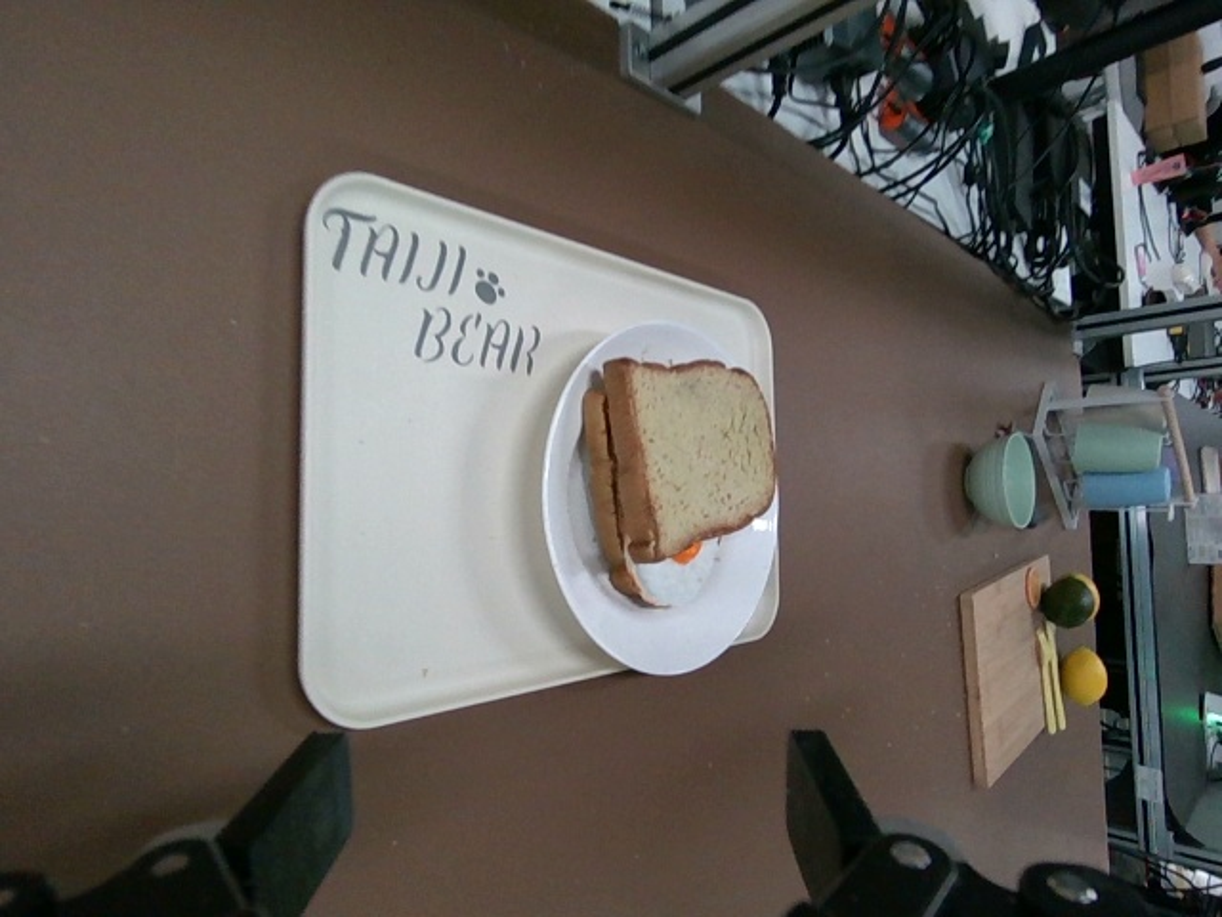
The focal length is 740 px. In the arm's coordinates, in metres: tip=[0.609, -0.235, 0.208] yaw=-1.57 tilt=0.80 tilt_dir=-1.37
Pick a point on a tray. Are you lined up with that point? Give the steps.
Tray: at (451, 316)
Going straight down, the gripper lands at: (244, 637)
Gap right in the image ≈ 0.105 m
Gap up in the image ≈ 0.157 m
Image right, in the arm's axes = (cos(yaw), sin(yaw)) = (cos(-1.57), sin(-1.57)) = (0.001, -1.000)
Image up, in the arm's axes = (-sin(yaw), cos(yaw)) = (1.000, 0.001)
Move = gap right * image right + gap up * image up = 0.105 * (0.001, -1.000) + 0.157 * (1.000, 0.001) = (0.157, -0.105) m
Goal = tip + move = (0.609, -0.235) + (0.157, -0.105) = (0.766, -0.340) m
Length of the move = sqrt(0.157^2 + (-0.105)^2) = 0.189 m
Lined up (within 0.02 m)? 0.189 >= 0.02, so no
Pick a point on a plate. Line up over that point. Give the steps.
Plate: at (655, 640)
Going straight down, the gripper lands at: (244, 637)
Gap right in the image ≈ 0.246 m
Gap up in the image ≈ -0.034 m
Image right, in the arm's axes = (cos(yaw), sin(yaw)) = (cos(-1.57), sin(-1.57)) = (0.001, -1.000)
Image up, in the arm's axes = (-sin(yaw), cos(yaw)) = (1.000, 0.001)
Move = gap right * image right + gap up * image up = 0.246 * (0.001, -1.000) + (-0.034) * (1.000, 0.001) = (-0.034, -0.246) m
Goal = tip + move = (0.609, -0.235) + (-0.034, -0.246) = (0.575, -0.481) m
Length of the move = sqrt((-0.034)^2 + (-0.246)^2) = 0.248 m
Lined up to begin with (within 0.02 m)? 0.248 >= 0.02, so no
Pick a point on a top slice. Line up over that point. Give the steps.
Top slice: at (690, 425)
Going straight down, the gripper lands at: (244, 637)
Gap right in the image ≈ 0.229 m
Gap up in the image ≈ 0.100 m
Image right, in the arm's axes = (cos(yaw), sin(yaw)) = (cos(-1.57), sin(-1.57)) = (0.001, -1.000)
Image up, in the arm's axes = (-sin(yaw), cos(yaw)) = (1.000, 0.001)
Move = gap right * image right + gap up * image up = 0.229 * (0.001, -1.000) + 0.100 * (1.000, 0.001) = (0.100, -0.229) m
Goal = tip + move = (0.609, -0.235) + (0.100, -0.229) = (0.709, -0.464) m
Length of the move = sqrt(0.100^2 + (-0.229)^2) = 0.250 m
Lined up to begin with (within 0.02 m)? 0.250 >= 0.02, so no
